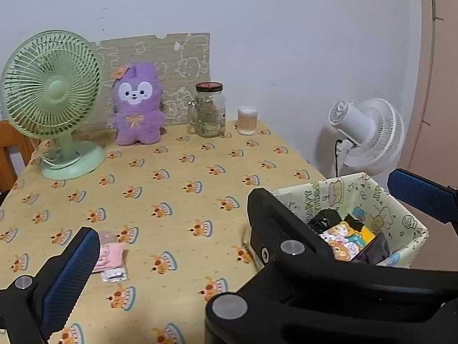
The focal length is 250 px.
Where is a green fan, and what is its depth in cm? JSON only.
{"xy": [50, 77], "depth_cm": 38.8}
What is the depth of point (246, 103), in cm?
78.3
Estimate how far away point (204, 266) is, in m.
0.321
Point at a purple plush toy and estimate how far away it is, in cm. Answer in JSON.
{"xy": [136, 91], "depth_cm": 62.7}
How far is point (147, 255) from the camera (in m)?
0.338
